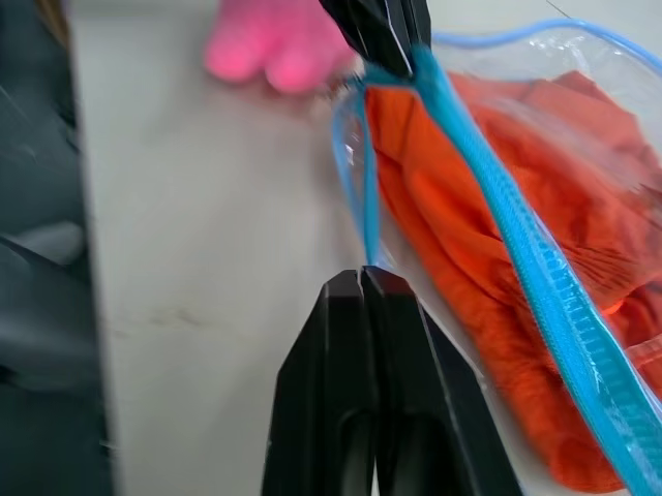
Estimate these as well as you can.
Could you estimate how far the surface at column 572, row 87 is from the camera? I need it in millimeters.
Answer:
231 mm
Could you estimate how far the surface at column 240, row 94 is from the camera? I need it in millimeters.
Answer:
238 mm
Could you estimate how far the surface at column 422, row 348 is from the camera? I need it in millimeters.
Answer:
65 mm
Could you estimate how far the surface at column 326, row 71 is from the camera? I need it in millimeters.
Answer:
217 mm
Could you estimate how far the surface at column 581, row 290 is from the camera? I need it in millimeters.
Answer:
94 mm
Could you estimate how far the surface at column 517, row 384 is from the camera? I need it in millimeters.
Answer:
151 mm
